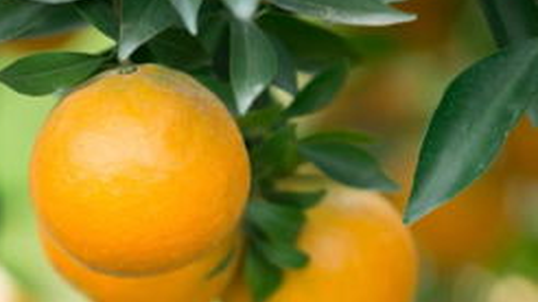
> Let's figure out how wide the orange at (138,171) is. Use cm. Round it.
7 cm
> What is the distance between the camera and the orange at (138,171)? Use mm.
678 mm
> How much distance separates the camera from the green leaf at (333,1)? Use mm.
673 mm
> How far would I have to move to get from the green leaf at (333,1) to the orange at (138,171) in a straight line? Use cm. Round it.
8 cm
